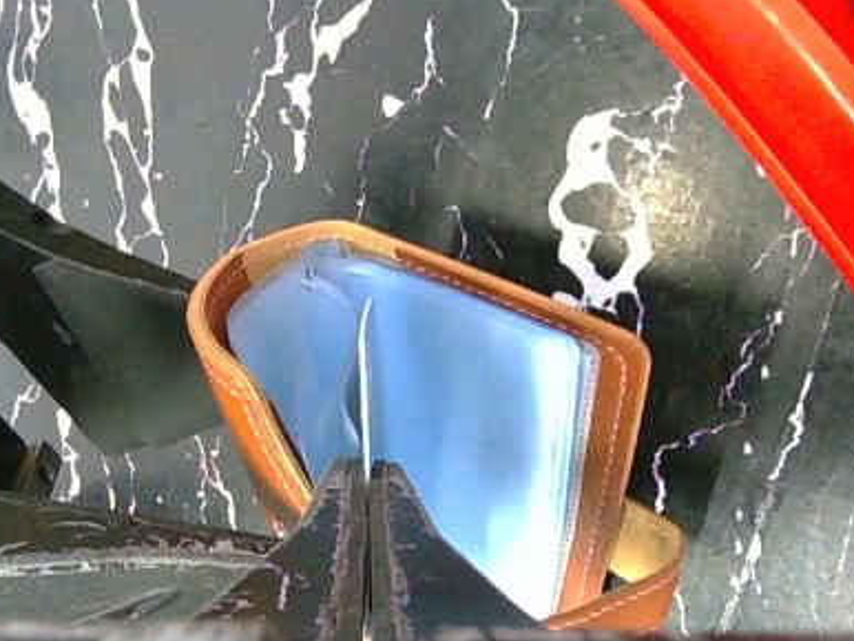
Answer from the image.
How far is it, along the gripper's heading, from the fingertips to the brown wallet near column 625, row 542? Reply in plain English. Depth-wise, along the approach, the brown wallet near column 625, row 542 lies in front of the fingers by 0.012 metres.
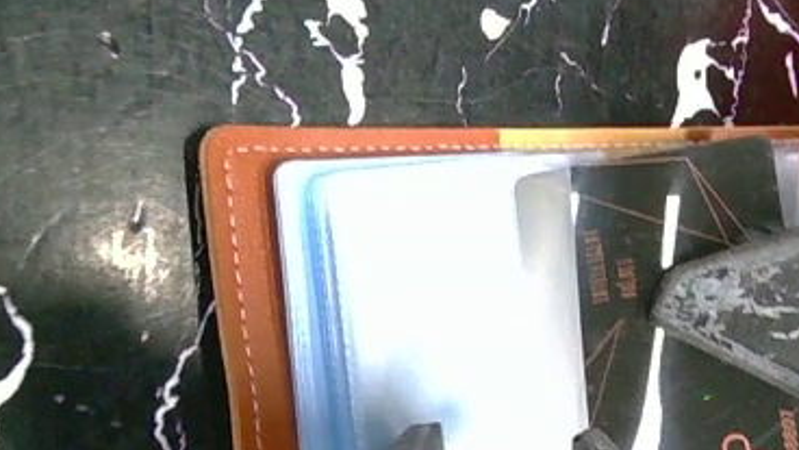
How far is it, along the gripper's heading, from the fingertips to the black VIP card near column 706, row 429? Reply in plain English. Depth-wise, along the approach, the black VIP card near column 706, row 429 lies in front of the fingers by 0.018 metres.
